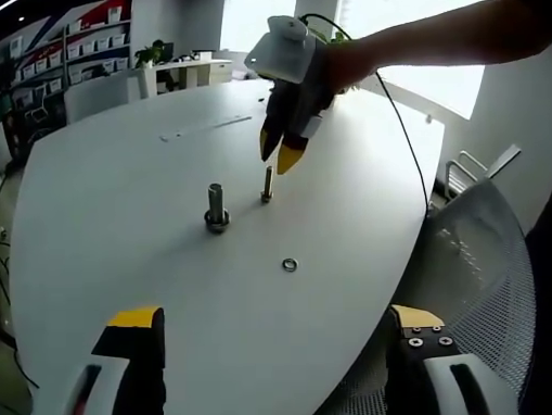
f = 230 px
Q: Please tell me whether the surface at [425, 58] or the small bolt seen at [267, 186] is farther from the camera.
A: small bolt seen at [267, 186]
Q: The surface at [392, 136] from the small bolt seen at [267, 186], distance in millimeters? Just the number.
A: 690
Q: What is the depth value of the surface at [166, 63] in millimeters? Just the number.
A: 2763
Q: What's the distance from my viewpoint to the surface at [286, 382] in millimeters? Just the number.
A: 175
